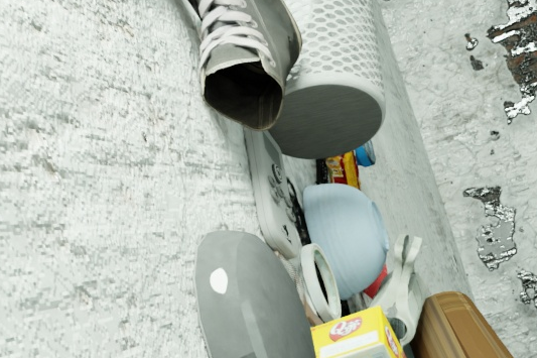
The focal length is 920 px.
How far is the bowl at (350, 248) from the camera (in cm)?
115.1
